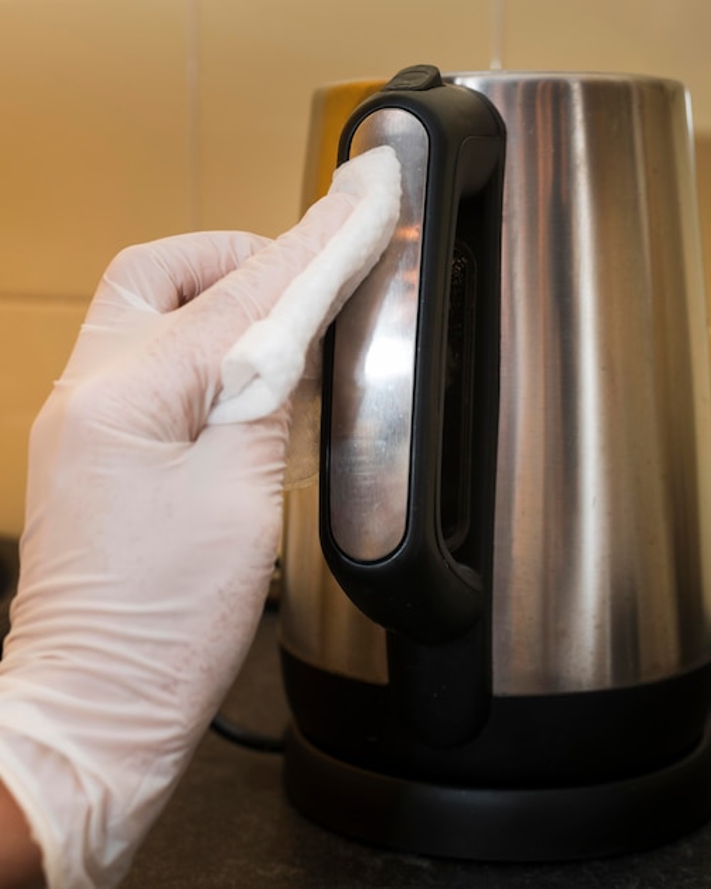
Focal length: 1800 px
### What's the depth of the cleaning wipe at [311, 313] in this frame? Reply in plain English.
Around 48.4cm.

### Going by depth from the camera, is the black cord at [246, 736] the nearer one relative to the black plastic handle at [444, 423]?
no

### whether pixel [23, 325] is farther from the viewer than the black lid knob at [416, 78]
yes

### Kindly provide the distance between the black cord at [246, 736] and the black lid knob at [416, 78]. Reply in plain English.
About 31.9cm.

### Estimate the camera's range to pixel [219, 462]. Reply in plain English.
About 48.8cm from the camera.

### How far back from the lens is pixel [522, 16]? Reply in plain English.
The depth is 84.2cm.

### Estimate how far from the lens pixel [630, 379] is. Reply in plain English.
It's roughly 60.7cm from the lens.

